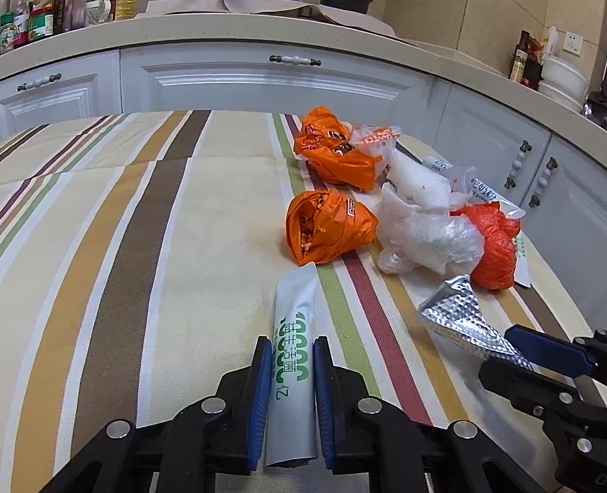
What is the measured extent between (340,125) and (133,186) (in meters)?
0.196

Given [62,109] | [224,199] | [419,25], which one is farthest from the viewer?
[419,25]

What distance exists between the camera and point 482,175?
657mm

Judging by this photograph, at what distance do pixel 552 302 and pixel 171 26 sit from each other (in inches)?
29.43

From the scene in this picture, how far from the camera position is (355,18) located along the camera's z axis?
0.711 metres

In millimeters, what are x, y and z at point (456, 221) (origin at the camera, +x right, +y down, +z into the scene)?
(89, -16, 166)

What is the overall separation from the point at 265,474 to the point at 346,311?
3.75 inches

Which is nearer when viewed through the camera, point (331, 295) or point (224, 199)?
point (331, 295)

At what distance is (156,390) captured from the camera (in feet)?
0.365

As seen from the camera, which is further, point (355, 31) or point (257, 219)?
point (355, 31)

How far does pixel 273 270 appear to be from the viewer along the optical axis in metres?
0.181

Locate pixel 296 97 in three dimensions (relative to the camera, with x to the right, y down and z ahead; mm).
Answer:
(-15, -357, 684)

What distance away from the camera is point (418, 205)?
7.07 inches

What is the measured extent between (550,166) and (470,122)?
269mm

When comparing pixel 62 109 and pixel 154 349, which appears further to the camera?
pixel 62 109

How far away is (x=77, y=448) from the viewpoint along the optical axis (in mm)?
80

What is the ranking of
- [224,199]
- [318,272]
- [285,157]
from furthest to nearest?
[285,157]
[224,199]
[318,272]

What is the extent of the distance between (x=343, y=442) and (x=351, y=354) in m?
0.080

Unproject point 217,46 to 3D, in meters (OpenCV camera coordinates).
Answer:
(-0.180, -0.436, 0.552)

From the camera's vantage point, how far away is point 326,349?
11.2 cm

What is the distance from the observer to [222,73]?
23.70 inches

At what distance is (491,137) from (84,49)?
92.7cm

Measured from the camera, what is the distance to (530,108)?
1.534 feet
